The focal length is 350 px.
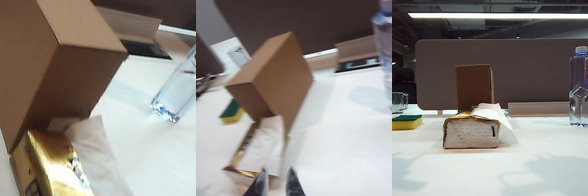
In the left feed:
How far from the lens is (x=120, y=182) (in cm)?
41.1

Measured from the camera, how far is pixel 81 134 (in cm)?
42.2

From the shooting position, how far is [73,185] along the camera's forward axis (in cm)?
36.6

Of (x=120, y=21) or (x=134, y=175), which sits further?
(x=120, y=21)

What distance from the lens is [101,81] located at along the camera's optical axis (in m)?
0.400

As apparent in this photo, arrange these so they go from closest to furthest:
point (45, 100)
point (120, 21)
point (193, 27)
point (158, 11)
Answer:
1. point (45, 100)
2. point (120, 21)
3. point (158, 11)
4. point (193, 27)

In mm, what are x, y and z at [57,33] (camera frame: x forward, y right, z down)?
(345, -40, -64)

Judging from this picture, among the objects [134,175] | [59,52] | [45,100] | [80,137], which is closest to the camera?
[59,52]

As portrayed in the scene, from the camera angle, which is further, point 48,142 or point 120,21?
point 120,21

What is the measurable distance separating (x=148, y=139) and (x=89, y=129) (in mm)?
197

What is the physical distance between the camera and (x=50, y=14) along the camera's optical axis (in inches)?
14.52

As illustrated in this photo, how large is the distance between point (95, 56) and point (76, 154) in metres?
0.113

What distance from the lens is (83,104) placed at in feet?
1.371

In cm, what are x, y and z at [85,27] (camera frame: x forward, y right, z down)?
(38.2, -1.4, -7.8)

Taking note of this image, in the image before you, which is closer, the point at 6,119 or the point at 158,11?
the point at 6,119

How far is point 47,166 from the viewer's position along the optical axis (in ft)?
1.220

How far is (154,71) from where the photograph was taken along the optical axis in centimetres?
80.9

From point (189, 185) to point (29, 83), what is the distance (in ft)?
1.052

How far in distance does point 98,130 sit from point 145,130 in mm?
189

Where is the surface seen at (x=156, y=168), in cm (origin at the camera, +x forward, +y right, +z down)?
(55.8, 8.8, 10.8)

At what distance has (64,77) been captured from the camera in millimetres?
370

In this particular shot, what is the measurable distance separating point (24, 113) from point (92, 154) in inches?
3.67

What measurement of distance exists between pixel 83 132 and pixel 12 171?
9.7cm
